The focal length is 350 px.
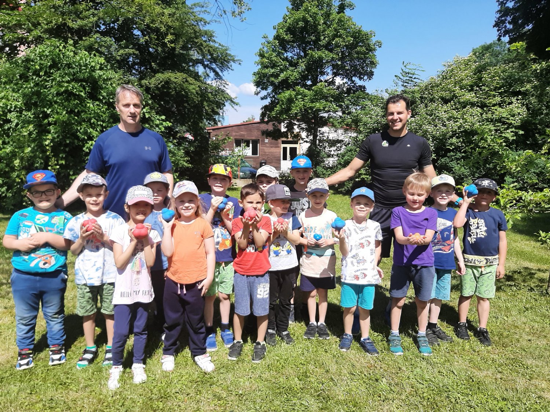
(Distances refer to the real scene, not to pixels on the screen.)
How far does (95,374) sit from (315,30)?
24.5m

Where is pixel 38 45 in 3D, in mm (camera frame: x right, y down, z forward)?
(-8008, -5442, 11898)

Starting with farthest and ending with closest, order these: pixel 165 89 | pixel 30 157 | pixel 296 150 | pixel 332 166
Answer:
pixel 296 150
pixel 332 166
pixel 165 89
pixel 30 157

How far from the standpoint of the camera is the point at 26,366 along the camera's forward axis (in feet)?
11.7

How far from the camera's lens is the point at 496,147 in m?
5.44

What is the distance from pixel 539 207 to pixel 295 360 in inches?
184

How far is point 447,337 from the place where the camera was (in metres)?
4.26

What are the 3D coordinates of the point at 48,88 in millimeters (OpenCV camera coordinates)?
(-7164, -3736, 11109)

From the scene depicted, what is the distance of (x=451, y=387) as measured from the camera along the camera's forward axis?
336 centimetres

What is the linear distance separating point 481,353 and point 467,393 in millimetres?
912

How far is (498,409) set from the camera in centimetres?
305

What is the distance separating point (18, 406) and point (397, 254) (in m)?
3.93

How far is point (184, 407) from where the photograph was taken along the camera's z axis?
3074 mm

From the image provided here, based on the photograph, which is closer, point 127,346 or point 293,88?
point 127,346

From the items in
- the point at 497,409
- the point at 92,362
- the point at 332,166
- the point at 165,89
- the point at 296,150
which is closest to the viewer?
the point at 497,409

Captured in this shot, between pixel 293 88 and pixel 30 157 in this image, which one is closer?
pixel 30 157

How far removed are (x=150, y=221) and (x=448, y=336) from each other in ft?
12.5

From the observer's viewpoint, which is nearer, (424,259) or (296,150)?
(424,259)

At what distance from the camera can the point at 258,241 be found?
12.1 feet

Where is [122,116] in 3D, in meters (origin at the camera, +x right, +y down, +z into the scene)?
(-1.62, -0.95, 3.71)

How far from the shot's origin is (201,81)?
1783cm

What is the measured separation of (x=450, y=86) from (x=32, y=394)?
20.1m

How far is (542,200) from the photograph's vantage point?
5426 mm
